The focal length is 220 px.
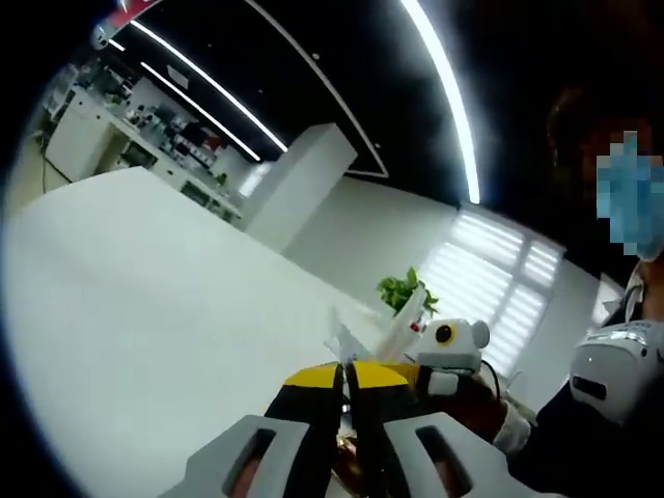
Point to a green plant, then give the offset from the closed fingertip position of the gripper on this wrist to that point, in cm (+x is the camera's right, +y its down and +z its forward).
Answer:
(399, 291), offset (31.2, 10.2, 102.7)

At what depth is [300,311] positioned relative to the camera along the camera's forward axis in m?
0.49

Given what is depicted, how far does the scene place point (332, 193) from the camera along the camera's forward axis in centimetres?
420.2

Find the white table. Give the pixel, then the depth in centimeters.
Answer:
(156,310), 14.7 centimeters

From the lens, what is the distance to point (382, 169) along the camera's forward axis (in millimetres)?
3296

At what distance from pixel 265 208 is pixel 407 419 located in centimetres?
285.3

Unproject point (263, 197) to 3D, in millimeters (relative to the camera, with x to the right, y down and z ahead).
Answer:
(-1051, -861, 2698)

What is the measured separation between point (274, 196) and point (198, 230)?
92.24 inches

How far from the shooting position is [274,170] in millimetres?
2921

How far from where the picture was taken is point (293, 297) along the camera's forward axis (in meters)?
0.58

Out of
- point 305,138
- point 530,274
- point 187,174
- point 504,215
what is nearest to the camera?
point 187,174

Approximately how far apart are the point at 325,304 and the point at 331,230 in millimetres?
3058

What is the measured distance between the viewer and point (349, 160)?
311.8cm

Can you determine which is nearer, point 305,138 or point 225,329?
point 225,329

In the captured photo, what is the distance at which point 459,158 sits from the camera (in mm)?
2100

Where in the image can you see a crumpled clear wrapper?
(348, 340)

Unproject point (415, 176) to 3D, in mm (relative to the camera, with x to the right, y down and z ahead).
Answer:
(1081, -1266, 2955)

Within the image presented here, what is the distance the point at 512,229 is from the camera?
2.23m

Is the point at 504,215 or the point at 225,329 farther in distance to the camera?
the point at 504,215

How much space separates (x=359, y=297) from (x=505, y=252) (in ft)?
6.71
